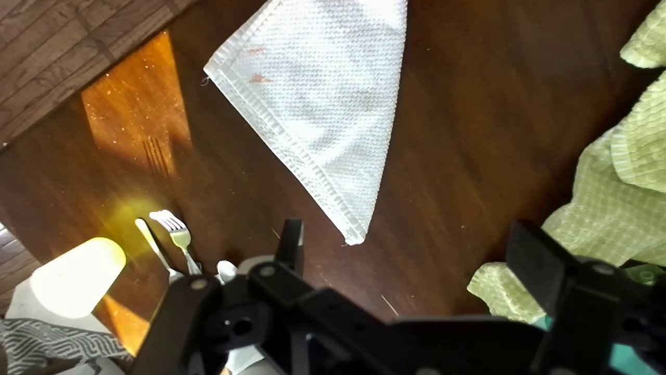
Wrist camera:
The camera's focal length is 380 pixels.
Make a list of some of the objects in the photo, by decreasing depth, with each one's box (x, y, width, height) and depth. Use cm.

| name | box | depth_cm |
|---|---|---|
| black white patterned cloth | [0, 318, 132, 57] | 181.8 |
| fork | [149, 210, 53, 65] | 51.1 |
| yellow cup | [30, 238, 96, 80] | 46.4 |
| white cloth | [204, 0, 203, 244] | 40.1 |
| light green towel | [468, 0, 198, 323] | 38.7 |

